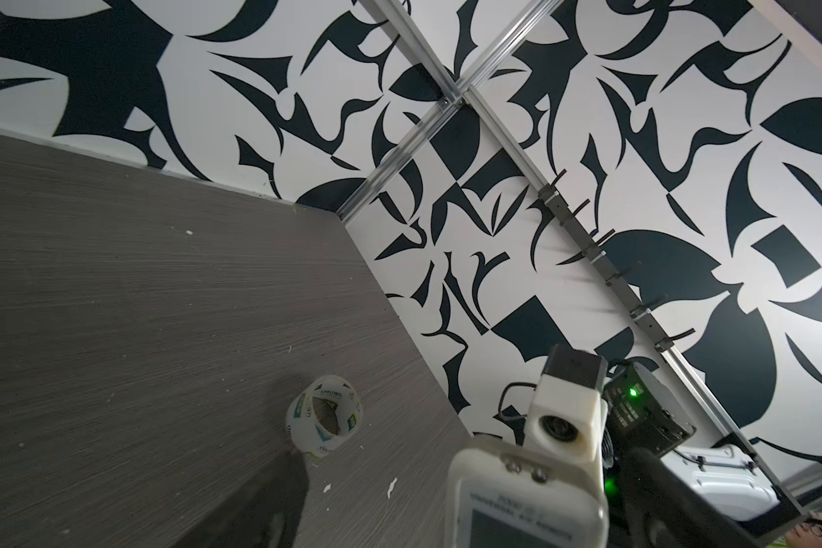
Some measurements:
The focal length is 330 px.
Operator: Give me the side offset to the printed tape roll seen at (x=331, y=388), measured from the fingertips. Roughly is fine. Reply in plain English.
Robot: Measured sideways from the fingers, the position of the printed tape roll is 181 mm left.
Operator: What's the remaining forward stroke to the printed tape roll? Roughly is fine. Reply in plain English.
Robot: The forward distance from the fingertips along the approach axis to the printed tape roll is 303 mm.
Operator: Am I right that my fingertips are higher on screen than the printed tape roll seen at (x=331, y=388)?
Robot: No.
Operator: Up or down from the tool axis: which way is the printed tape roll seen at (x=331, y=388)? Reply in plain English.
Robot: To aim directly at the printed tape roll seen at (x=331, y=388), the end effector must shift, in its own frame, down.
